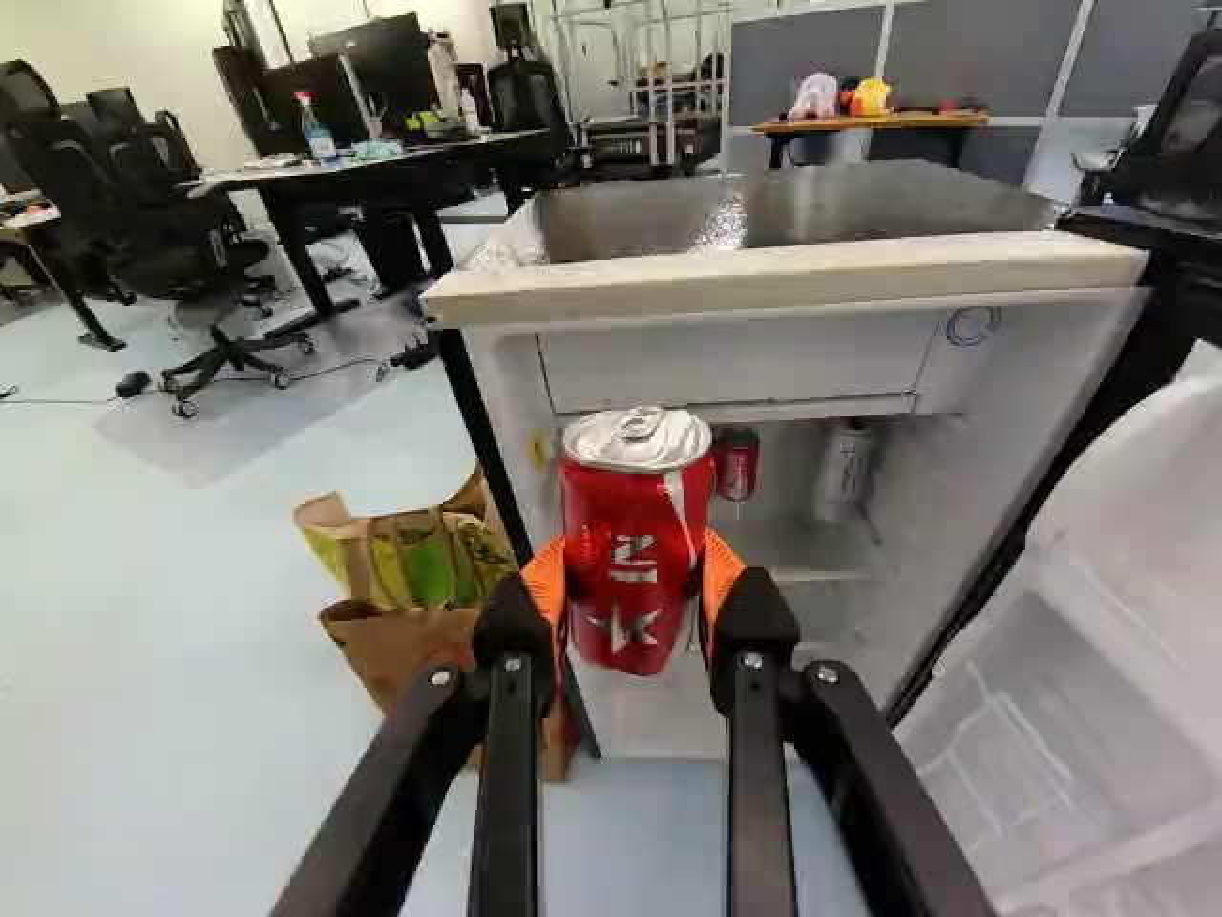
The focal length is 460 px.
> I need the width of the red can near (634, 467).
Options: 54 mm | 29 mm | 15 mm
54 mm
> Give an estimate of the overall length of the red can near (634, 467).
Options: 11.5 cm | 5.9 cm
11.5 cm
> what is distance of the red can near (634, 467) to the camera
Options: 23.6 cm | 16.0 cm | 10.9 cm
16.0 cm
